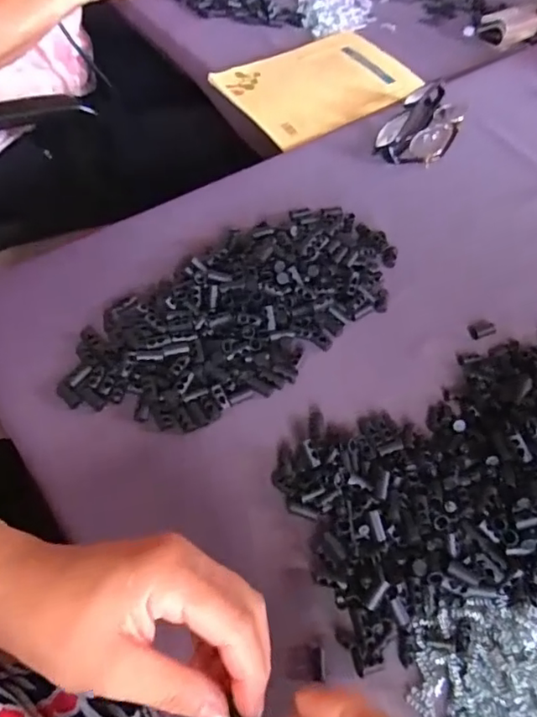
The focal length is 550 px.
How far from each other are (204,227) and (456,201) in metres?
0.238

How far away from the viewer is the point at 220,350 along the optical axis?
0.382 m

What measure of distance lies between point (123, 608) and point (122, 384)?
169 mm

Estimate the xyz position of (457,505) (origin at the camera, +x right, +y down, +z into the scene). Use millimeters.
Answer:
(116, 90, 337)

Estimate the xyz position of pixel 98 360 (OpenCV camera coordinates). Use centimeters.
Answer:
(-11.8, 0.1, 38.0)

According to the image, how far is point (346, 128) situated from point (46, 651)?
524 mm

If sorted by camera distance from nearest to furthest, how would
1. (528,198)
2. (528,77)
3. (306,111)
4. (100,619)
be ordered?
(100,619)
(528,198)
(306,111)
(528,77)

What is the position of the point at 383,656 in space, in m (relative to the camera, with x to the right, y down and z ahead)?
(0.064, 0.164, 0.302)

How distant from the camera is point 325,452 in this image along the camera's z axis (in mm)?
355

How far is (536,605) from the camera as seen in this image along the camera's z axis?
318 mm

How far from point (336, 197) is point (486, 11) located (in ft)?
1.647

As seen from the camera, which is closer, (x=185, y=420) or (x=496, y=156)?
(x=185, y=420)

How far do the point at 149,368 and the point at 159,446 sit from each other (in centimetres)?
5.3

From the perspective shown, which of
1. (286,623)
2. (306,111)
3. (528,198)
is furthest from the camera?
(306,111)

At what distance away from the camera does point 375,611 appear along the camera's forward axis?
0.311 metres

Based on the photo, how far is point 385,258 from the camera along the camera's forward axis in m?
0.463

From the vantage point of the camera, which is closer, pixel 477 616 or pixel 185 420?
pixel 477 616

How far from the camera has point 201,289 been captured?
0.408m

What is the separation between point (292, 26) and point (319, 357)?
20.57 inches

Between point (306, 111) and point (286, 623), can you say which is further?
point (306, 111)

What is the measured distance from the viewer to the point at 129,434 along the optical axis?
0.364 metres

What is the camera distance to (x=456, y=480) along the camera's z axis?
342 millimetres

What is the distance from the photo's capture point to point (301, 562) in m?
0.330
